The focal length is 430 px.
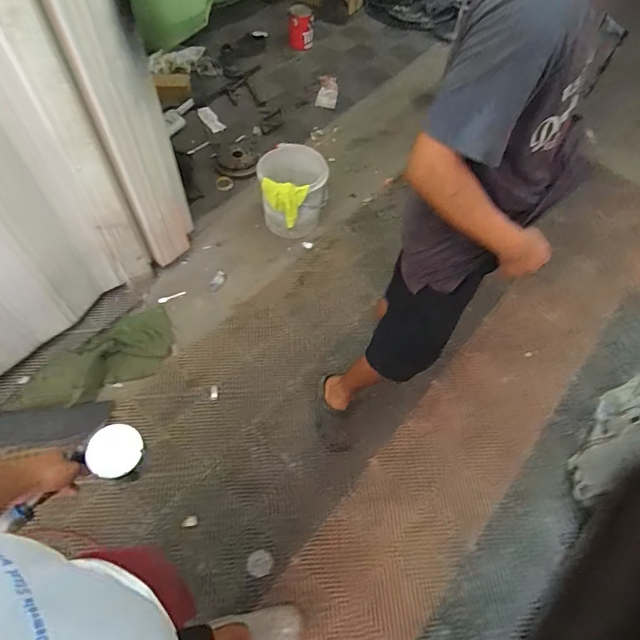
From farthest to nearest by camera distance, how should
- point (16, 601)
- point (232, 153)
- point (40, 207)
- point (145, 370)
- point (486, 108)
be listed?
point (232, 153), point (145, 370), point (40, 207), point (486, 108), point (16, 601)

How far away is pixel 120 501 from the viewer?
4.476 feet

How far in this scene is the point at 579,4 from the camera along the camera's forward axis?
21.63 inches

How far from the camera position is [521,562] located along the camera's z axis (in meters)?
1.347

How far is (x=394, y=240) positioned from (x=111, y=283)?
3.985 ft

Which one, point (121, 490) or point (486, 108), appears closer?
point (486, 108)

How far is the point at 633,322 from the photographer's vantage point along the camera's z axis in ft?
6.109

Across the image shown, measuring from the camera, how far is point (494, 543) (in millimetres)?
1382

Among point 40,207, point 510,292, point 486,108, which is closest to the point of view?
point 486,108

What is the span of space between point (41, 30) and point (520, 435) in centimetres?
188.5

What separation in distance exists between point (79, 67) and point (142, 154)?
366mm

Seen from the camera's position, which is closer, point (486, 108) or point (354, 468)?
point (486, 108)

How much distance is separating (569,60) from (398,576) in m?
1.364

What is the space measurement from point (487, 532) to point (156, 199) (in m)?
1.644

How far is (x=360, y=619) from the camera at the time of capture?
4.136 feet

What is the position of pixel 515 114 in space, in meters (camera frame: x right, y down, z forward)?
(0.295, -0.310, 0.650)

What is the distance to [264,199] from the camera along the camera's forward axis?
1838mm

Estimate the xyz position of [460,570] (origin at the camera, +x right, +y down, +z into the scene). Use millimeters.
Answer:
(439, 782, 1344)

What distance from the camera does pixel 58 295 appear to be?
1.560 m

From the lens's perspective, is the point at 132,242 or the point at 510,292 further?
the point at 510,292

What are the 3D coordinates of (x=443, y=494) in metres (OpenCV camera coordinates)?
(0.418, 0.594, 1.463)

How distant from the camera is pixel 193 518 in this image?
4.460ft

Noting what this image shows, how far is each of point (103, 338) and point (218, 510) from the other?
2.613ft
